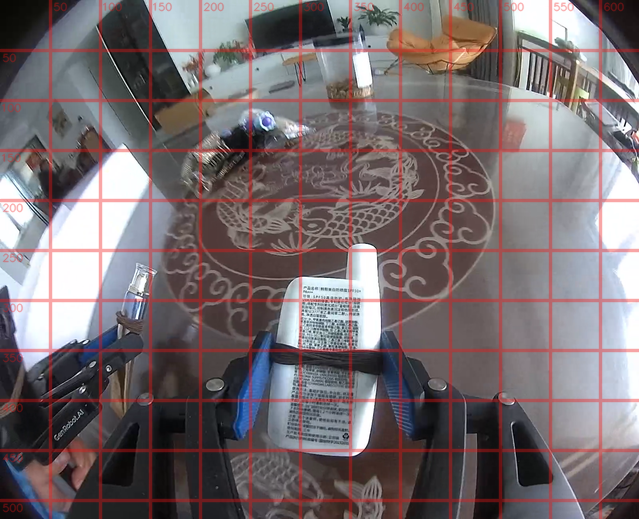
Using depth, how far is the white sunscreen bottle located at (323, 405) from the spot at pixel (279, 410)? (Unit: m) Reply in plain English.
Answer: The direct distance between the white sunscreen bottle located at (323, 405) and the spot at pixel (279, 410) works out to 0.021 m.
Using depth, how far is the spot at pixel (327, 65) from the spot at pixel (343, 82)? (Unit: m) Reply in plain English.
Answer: The straight-line distance between the spot at pixel (327, 65) and the spot at pixel (343, 82) is 0.042 m.
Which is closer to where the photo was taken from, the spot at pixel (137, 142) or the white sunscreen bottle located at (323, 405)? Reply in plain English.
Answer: Out of the spot at pixel (137, 142) and the white sunscreen bottle located at (323, 405), closest to the camera is the white sunscreen bottle located at (323, 405).
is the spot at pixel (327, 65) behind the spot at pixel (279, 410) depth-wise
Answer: yes
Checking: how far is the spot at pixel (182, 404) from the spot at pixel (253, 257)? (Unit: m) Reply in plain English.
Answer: The 3D distance between the spot at pixel (182, 404) and the spot at pixel (253, 257) comes to 0.142 m.
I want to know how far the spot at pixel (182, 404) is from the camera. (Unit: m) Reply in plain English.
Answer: The depth of the spot at pixel (182, 404) is 0.068 m.
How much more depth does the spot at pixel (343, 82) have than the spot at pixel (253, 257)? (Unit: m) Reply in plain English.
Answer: In this image, the spot at pixel (343, 82) is behind the spot at pixel (253, 257) by roughly 0.115 m.
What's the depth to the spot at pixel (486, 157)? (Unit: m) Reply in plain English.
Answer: The camera is separated from the spot at pixel (486, 157) by 0.206 m.
